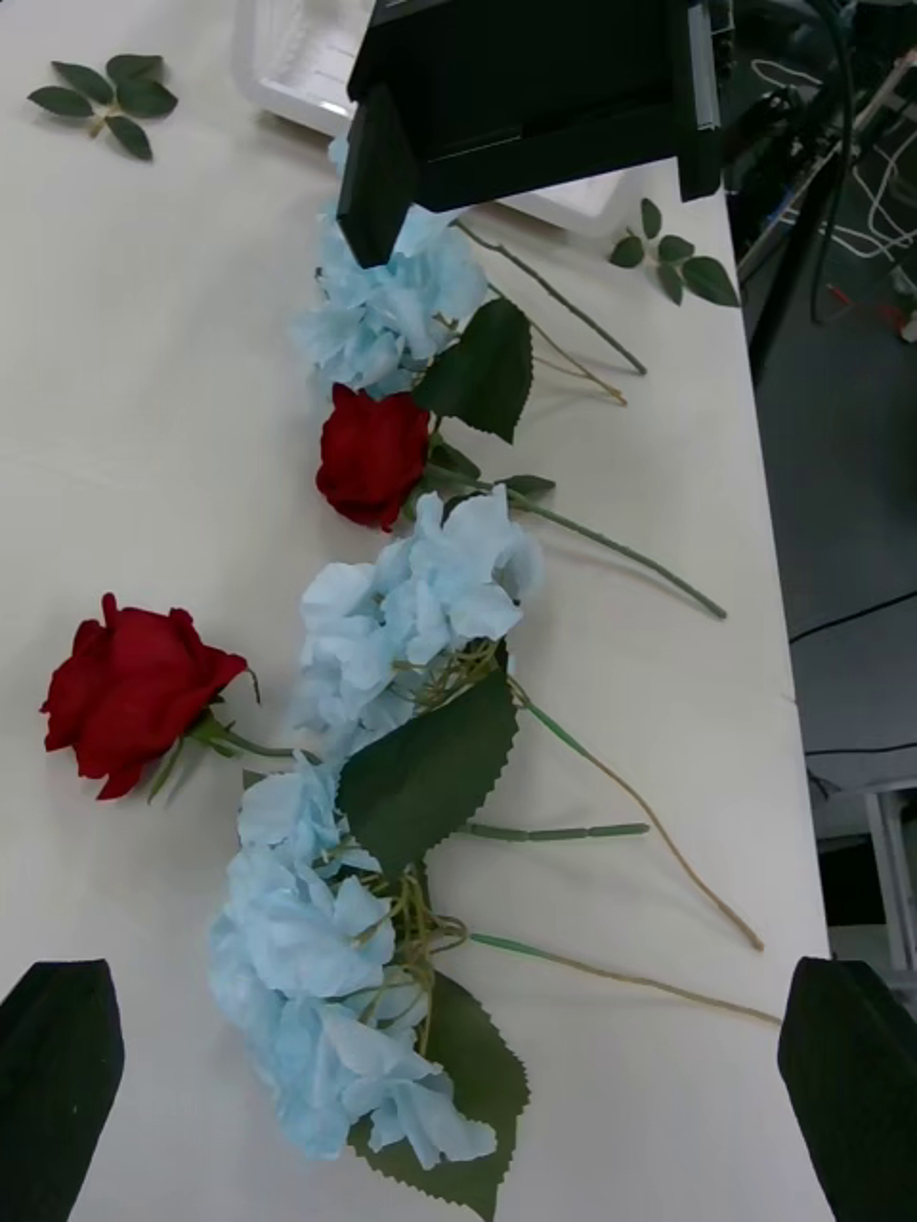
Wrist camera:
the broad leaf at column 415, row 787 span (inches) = 3.3
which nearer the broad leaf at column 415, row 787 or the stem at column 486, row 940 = broad leaf
